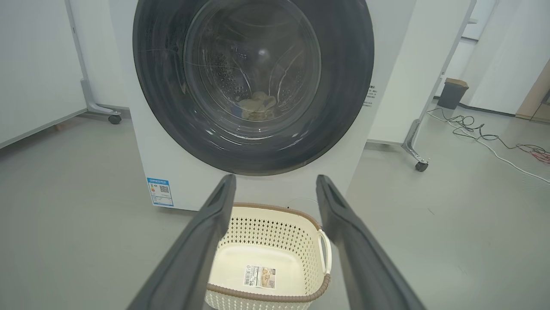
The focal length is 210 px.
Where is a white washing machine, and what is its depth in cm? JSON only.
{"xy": [256, 74], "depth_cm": 46.6}
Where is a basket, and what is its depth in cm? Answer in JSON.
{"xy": [270, 246], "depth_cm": 58.9}
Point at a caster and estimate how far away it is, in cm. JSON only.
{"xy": [115, 119], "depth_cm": 119.2}
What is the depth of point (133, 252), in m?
0.545
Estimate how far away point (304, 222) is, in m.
0.537
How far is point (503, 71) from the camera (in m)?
2.580
